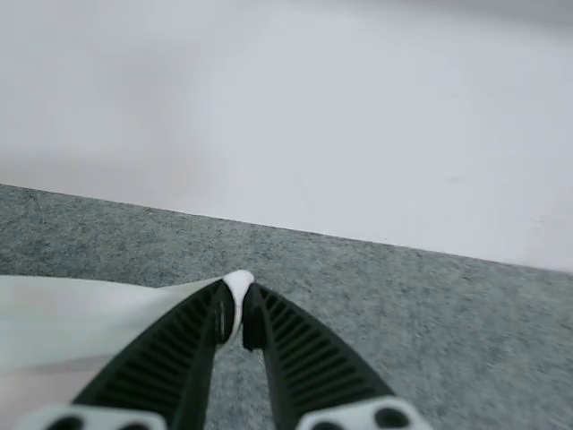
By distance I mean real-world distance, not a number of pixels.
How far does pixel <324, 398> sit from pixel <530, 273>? about 34.9cm
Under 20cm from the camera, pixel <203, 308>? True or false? true
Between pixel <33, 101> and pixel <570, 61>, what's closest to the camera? pixel <570, 61>
